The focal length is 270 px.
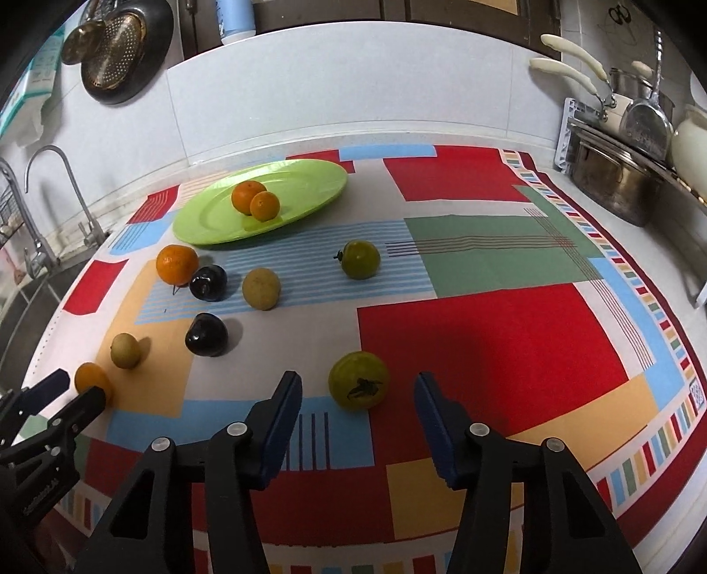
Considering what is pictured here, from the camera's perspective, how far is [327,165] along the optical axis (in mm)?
325

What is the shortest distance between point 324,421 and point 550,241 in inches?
10.41

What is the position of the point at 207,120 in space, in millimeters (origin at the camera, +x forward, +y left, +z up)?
(325, 250, 305)

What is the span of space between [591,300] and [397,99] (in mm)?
392

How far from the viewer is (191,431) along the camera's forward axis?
0.121 m

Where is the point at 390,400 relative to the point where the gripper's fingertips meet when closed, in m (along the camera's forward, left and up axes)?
(0.003, -0.016, -0.013)

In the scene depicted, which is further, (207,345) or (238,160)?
(238,160)

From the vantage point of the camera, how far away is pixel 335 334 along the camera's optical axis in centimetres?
16.4

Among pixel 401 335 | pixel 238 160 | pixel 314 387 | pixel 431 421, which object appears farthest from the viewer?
pixel 238 160

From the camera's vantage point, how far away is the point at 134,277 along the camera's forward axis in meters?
0.228

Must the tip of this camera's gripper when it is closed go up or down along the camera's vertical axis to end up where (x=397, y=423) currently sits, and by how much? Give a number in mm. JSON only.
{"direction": "down", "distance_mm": 22}

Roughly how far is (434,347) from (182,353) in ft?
0.545

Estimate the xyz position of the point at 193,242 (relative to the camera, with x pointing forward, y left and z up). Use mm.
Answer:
(222, 158, 59)

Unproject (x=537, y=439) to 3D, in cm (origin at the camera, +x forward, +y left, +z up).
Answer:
(10.6, -9.4, -7.1)

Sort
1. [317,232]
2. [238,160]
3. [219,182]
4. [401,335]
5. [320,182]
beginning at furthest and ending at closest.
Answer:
[238,160] > [219,182] > [320,182] > [317,232] > [401,335]

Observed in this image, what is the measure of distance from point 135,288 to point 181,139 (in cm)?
30.7

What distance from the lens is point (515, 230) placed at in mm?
236

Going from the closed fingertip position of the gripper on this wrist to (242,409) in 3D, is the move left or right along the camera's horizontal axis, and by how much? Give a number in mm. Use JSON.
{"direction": "left", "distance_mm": 64}

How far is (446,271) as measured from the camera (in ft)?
0.645

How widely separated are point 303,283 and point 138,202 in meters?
0.480

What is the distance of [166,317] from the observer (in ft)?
0.598

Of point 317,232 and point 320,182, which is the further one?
point 320,182

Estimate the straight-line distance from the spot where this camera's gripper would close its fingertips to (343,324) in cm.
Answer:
4.7

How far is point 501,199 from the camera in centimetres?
28.2

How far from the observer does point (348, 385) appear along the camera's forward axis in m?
0.116

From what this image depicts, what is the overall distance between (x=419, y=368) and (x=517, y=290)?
10.3 cm

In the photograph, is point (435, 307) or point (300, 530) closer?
point (300, 530)
